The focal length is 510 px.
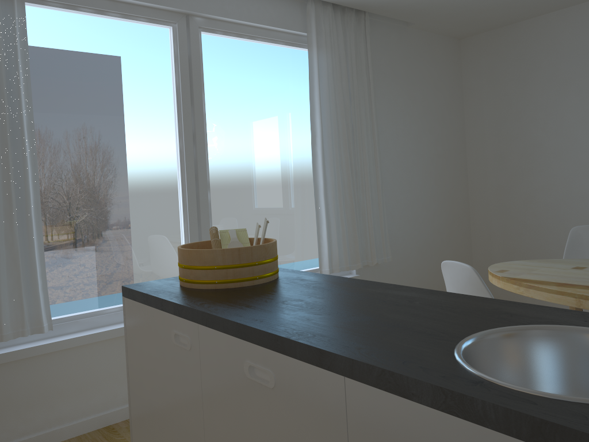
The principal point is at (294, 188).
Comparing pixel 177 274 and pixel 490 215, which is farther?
pixel 490 215

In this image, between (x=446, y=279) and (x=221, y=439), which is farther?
(x=446, y=279)

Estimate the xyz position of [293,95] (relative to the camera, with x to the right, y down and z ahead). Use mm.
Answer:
(-11, -719, 3935)

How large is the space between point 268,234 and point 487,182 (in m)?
2.52

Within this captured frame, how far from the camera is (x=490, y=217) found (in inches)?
199

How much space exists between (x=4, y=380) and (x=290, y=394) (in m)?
2.11

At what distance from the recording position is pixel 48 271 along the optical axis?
280 centimetres

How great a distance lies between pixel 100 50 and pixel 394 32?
2.64m

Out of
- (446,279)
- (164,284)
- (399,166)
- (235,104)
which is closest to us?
(164,284)

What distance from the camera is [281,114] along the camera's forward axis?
3858mm

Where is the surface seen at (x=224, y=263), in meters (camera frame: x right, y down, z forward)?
(-0.24, 0.26, 1.76)

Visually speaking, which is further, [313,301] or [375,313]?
[313,301]

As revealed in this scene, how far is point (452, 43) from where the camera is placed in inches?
202

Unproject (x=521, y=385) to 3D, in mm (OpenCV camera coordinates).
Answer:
(482, 418, 1081)

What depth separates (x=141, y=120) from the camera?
10.4 feet

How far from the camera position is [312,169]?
3.88 meters

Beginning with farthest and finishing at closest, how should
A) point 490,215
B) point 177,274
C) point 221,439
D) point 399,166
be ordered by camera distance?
point 490,215 → point 399,166 → point 177,274 → point 221,439

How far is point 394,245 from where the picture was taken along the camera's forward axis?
4478mm

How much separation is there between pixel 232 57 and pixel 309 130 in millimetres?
843

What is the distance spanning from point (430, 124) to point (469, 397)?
14.2 ft

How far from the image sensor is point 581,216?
14.4 ft

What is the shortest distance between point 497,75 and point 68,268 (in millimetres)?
4141

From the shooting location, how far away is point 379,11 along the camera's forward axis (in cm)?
423
